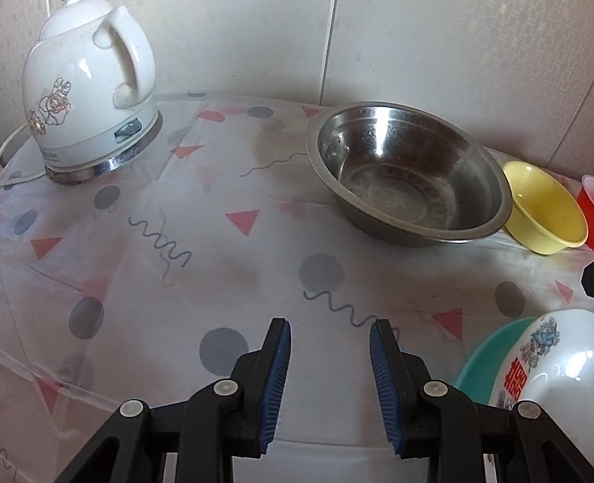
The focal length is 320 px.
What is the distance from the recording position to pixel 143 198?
25.3 cm

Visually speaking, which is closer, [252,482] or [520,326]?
[252,482]

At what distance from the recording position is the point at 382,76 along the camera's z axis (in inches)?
13.44

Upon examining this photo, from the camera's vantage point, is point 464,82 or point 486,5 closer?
point 486,5

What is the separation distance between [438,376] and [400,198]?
161 millimetres

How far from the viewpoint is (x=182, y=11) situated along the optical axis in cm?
28.3

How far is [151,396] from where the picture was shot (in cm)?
15.8

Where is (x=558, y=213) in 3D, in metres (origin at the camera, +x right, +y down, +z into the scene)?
(0.287, -0.032, 0.261)

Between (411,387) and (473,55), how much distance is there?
0.395m

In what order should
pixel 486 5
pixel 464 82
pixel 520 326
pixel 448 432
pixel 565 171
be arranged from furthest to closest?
pixel 565 171, pixel 464 82, pixel 486 5, pixel 520 326, pixel 448 432

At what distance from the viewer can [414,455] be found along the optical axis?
62 mm

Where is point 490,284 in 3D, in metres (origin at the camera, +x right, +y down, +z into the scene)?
(0.155, 0.035, 0.220)

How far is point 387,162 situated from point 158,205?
219 mm

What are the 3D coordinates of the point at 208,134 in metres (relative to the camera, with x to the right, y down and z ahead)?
(-0.096, -0.113, 0.315)

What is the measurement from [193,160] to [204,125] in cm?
6.5

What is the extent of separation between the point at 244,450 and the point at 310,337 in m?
0.127

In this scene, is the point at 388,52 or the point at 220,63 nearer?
the point at 388,52

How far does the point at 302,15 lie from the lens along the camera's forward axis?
290mm

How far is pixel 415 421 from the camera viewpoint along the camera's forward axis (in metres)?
0.067

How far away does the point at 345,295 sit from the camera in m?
0.210

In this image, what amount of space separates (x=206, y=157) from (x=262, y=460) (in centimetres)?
25.7

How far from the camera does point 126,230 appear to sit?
0.759 feet

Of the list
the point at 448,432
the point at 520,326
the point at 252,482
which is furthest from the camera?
the point at 520,326
